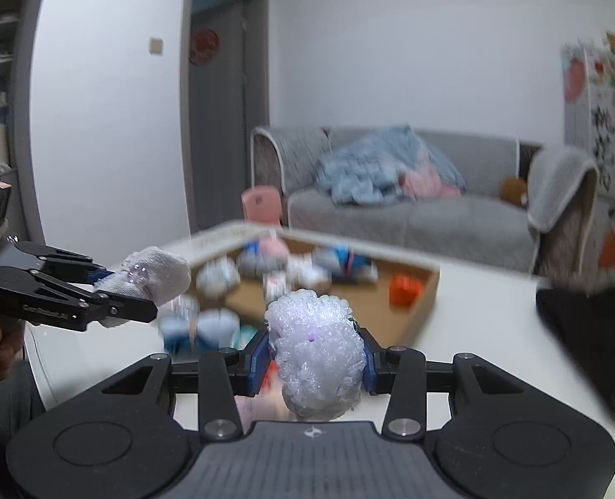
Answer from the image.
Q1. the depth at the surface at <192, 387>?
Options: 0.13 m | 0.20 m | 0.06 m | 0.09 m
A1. 0.09 m

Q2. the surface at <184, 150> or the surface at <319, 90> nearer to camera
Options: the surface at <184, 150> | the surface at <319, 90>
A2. the surface at <184, 150>

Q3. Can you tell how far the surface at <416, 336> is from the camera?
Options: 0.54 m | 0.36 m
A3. 0.36 m

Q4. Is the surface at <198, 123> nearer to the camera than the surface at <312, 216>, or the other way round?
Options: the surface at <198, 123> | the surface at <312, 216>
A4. the surface at <312, 216>

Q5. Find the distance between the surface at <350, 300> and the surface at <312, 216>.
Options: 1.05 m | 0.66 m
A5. 1.05 m

